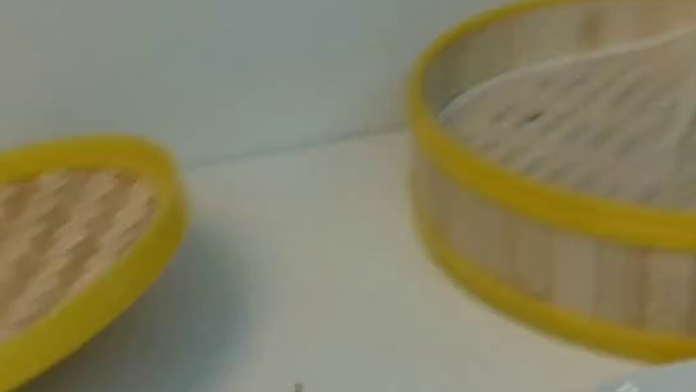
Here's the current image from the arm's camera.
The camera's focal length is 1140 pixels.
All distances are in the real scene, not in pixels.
pixel (363,119) to pixel (212,391) straight line: 0.245 m
pixel (569,47) z distance from camera: 0.664 m
farthest of pixel (634,364) and pixel (571,60): pixel (571,60)
est. distance pixel (221,78) to pixel (571,60): 0.199 m
3D distance between pixel (127,300) and pixel (569,47): 0.358 m
pixel (127,300) or pixel (221,78) nearer camera: pixel (127,300)
pixel (363,119) camera depth: 0.664 m
measured depth of pixel (212,391): 0.463 m
